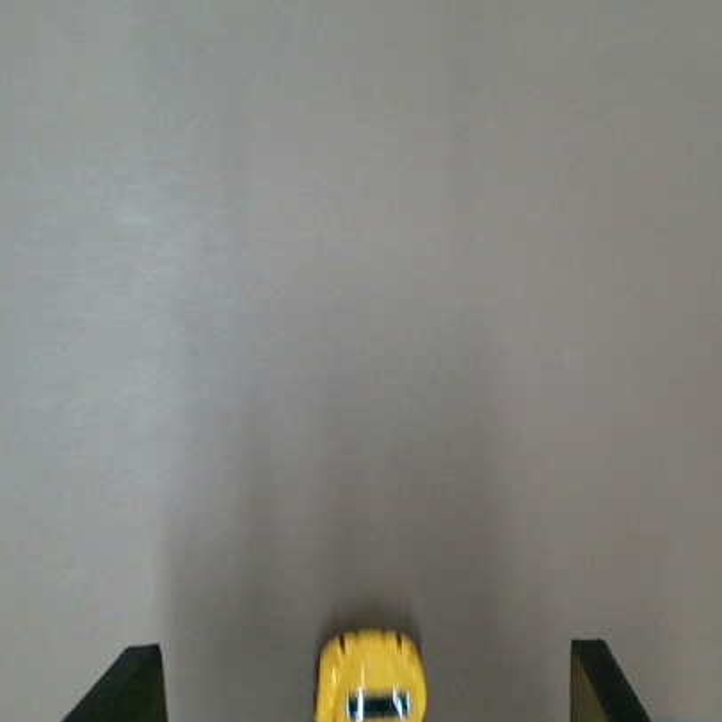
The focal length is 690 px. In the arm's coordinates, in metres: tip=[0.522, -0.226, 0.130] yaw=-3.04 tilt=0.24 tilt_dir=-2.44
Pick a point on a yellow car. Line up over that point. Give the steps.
Yellow car: pixel (370, 696)
Where the gripper would land: (324, 544)
Gap right in the image: about 0.015 m
Gap up in the image: about -0.056 m
Image right, in the arm's axes = (cos(yaw), sin(yaw)) = (cos(-3.04), sin(-3.04)) = (-0.995, -0.101)
Image up, in the arm's axes = (-sin(yaw), cos(yaw)) = (0.101, -0.995)
Move = gap right * image right + gap up * image up = 0.015 * (-0.995, -0.101) + (-0.056) * (0.101, -0.995) = (-0.021, 0.054) m
Target = tip + move = (0.522, -0.226) + (-0.021, 0.054) = (0.501, -0.172) m
Distance to move = sqrt((-0.021)^2 + 0.054^2) = 0.058 m
Already lined up (within 0.02 m)? 0.058 >= 0.02, so no
